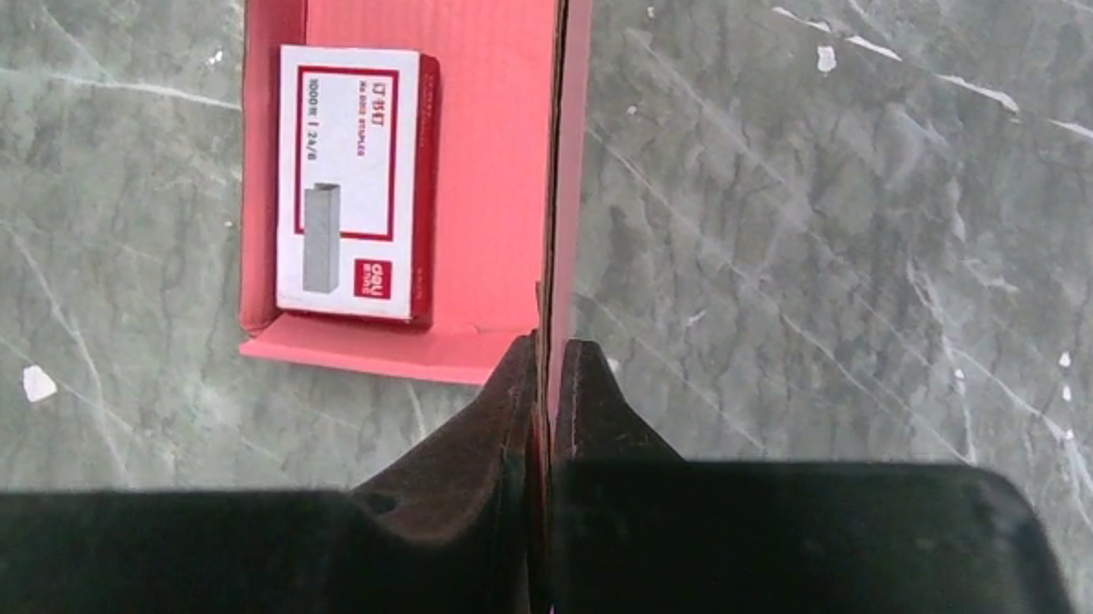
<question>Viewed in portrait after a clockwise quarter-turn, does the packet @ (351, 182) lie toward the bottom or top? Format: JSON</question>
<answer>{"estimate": "top"}</answer>
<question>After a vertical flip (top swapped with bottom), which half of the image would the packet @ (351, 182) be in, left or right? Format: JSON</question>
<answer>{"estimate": "left"}</answer>
